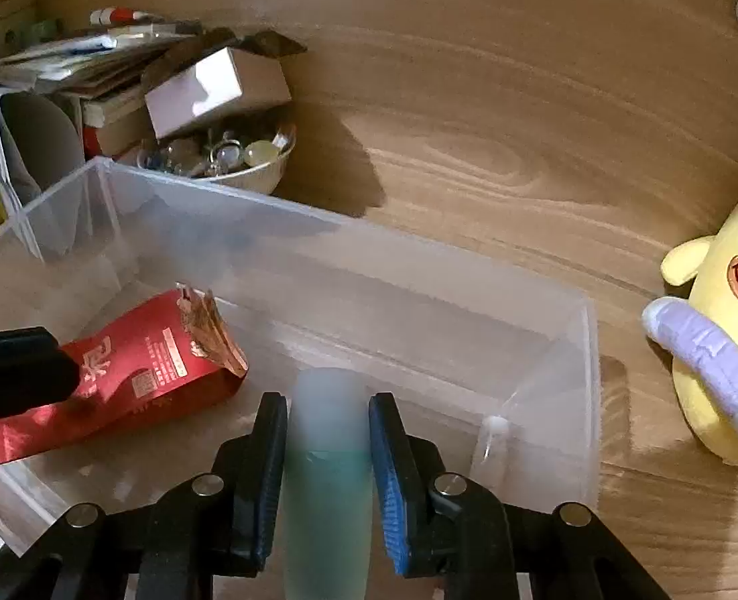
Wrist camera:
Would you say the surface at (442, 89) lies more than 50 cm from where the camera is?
no
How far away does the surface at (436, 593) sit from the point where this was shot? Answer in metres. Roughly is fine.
0.13 m.
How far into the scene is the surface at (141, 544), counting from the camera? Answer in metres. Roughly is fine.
It's 0.06 m away.
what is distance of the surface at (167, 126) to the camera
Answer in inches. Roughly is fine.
9 in or so.
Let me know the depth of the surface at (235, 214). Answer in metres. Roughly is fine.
It's about 0.18 m away.
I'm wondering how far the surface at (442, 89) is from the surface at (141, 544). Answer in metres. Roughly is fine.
Just about 0.27 m.
